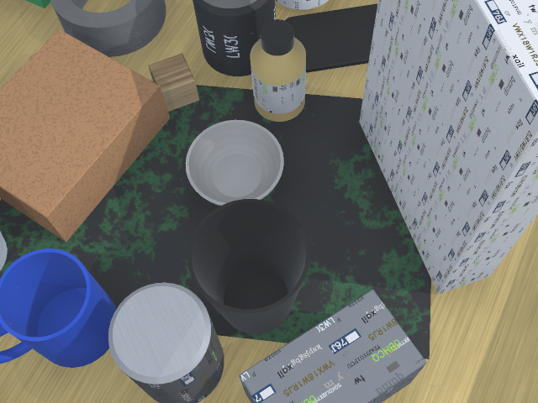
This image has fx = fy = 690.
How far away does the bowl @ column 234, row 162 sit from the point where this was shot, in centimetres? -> 67.0 cm
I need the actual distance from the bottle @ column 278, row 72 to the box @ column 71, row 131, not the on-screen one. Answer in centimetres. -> 19.5 cm
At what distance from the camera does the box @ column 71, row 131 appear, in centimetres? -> 62.8 cm
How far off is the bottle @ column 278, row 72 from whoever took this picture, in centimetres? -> 62.3 cm
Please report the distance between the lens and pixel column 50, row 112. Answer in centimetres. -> 63.8 cm
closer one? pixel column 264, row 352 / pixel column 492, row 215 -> pixel column 492, row 215
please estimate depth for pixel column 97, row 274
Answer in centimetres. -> 63.0 cm
